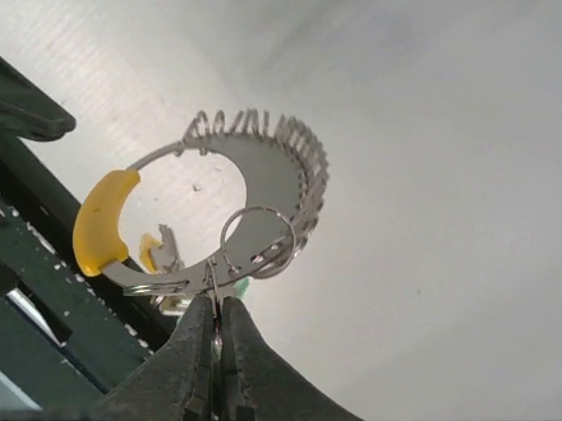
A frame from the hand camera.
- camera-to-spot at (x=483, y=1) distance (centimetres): 29.1
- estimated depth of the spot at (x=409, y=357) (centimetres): 37.6
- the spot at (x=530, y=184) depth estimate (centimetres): 32.4
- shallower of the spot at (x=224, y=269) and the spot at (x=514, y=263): spot at (x=224, y=269)
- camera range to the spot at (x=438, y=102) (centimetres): 31.1
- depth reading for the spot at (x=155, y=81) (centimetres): 31.6
